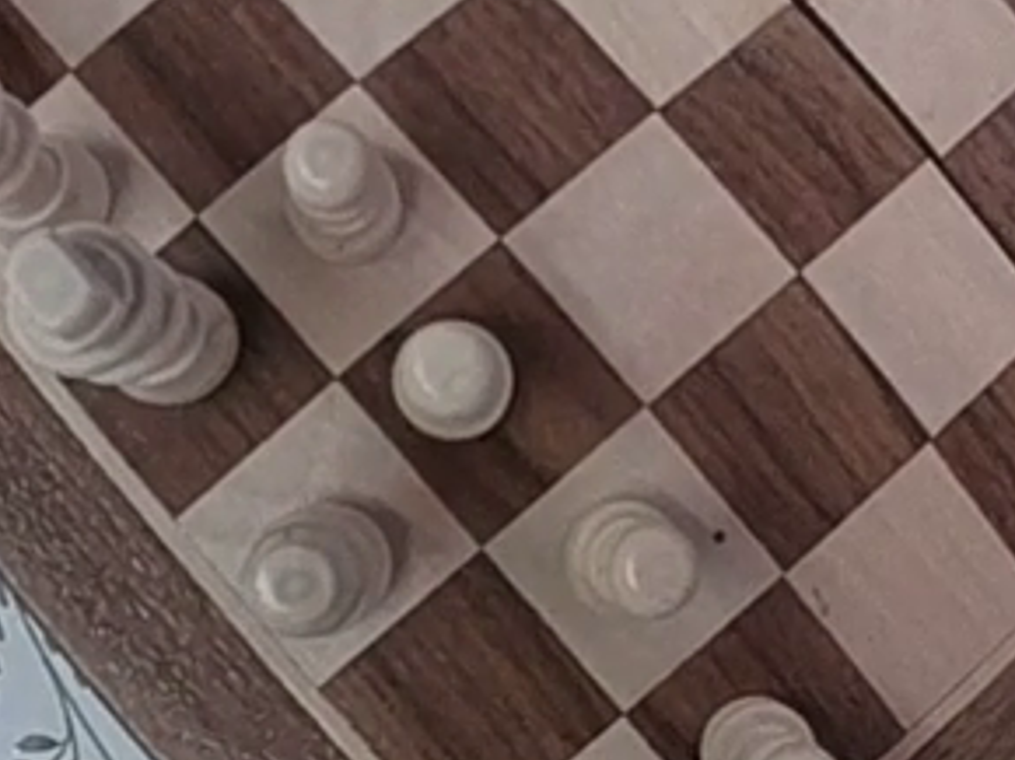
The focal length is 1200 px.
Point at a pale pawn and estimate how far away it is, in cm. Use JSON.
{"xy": [316, 576], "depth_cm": 15.5}
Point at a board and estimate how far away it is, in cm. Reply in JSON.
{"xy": [953, 127], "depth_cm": 16.0}
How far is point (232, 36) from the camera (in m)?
0.160
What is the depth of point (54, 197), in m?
0.147
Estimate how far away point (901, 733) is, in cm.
16.3
